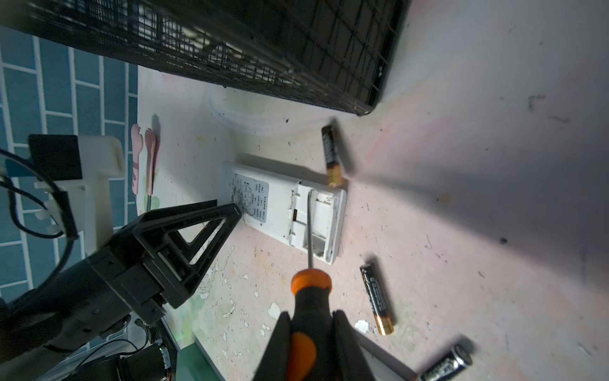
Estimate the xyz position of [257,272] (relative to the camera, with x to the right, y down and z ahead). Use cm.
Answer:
(-5.8, 7.6, 23.8)

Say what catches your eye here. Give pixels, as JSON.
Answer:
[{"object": "screwdriver", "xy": [311, 280]}]

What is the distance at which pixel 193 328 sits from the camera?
14.15 inches

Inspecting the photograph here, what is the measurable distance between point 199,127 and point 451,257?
316mm

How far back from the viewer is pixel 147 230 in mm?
163

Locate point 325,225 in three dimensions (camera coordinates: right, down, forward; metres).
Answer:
(0.012, 0.018, 0.163)

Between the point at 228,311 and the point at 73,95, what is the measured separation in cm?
51.1

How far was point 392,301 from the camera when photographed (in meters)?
0.148

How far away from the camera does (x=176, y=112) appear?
339 millimetres

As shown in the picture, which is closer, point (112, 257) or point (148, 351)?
point (112, 257)

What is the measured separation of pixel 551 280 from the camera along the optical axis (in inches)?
3.95

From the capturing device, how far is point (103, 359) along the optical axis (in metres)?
0.363

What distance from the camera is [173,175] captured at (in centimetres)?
36.2

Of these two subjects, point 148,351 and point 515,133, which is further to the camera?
point 148,351

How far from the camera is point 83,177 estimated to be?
16.8 cm

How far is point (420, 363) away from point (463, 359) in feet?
0.102

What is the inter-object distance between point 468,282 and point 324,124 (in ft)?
0.442

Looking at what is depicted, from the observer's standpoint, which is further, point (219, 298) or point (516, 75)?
point (219, 298)
